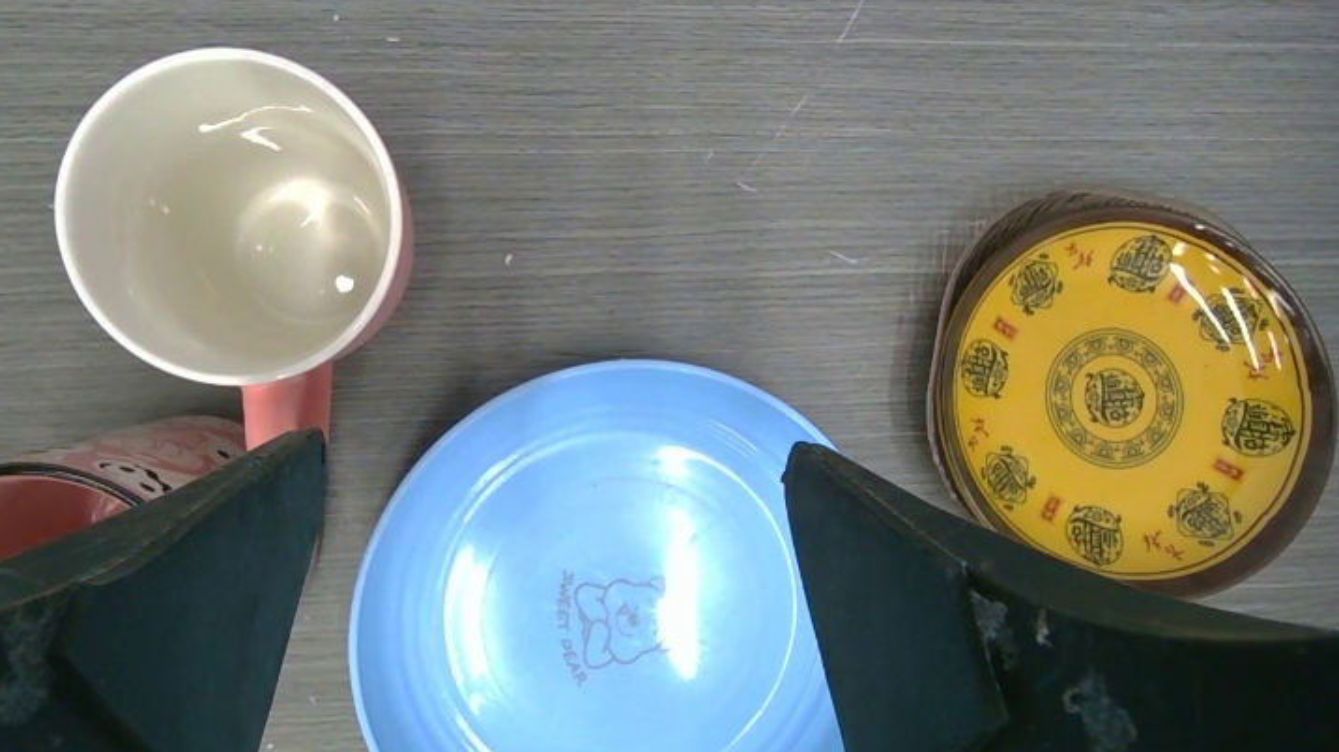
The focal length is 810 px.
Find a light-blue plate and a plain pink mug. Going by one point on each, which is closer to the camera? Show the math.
Light-blue plate: pixel (591, 674), depth ≈ 30.9 cm
Plain pink mug: pixel (232, 216), depth ≈ 27.7 cm
Compare the depths: 27.7 < 30.9
Closer to the camera: plain pink mug
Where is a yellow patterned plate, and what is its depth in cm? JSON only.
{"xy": [1136, 403], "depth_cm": 31.7}
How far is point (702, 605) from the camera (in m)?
0.311
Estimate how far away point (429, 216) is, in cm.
30.1
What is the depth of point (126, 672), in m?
0.084
